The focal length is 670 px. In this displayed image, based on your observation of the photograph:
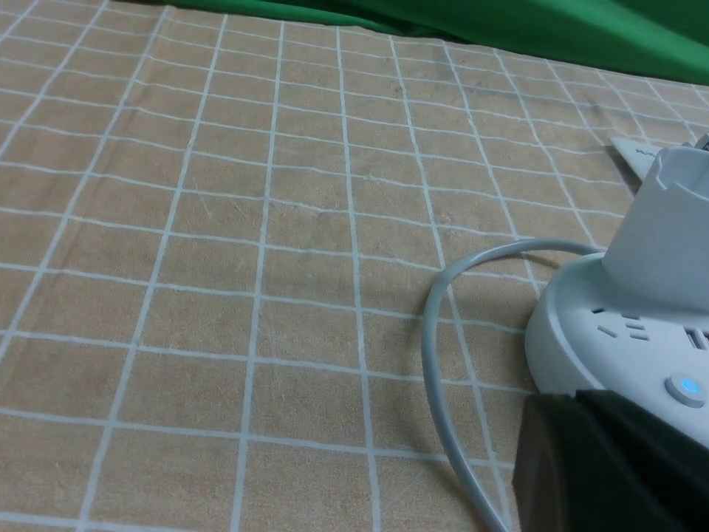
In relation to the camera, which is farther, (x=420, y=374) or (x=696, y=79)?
(x=696, y=79)

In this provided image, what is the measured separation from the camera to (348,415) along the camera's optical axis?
273mm

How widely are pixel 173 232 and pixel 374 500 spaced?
0.177 meters

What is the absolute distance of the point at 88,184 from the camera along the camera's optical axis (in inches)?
14.34

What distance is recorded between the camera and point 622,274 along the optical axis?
322mm

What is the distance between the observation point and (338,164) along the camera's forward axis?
434 millimetres

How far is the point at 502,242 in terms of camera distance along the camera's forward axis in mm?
397

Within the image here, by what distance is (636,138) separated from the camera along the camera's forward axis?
1.805 ft

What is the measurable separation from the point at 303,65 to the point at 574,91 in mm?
244

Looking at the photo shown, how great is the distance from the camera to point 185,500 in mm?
230

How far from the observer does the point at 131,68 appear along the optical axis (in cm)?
48.7

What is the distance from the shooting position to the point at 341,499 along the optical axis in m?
0.242

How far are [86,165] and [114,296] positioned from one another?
11.4cm

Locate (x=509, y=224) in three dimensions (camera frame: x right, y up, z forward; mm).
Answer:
(95, 25, 414)

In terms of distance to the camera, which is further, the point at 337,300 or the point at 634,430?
the point at 337,300

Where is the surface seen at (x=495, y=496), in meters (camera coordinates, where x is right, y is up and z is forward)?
(0.053, -0.087, 0.256)

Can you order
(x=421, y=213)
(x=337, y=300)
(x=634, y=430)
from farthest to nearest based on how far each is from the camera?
1. (x=421, y=213)
2. (x=337, y=300)
3. (x=634, y=430)

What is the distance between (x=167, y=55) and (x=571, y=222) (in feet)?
1.063

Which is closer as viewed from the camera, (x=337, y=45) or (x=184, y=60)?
(x=184, y=60)

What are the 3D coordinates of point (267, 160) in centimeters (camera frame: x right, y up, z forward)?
(-5.5, 6.7, 42.0)

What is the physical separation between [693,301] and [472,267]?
0.106m

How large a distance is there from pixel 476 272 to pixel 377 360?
3.79 inches

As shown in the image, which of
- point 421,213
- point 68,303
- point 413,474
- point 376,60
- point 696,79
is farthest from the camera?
point 696,79
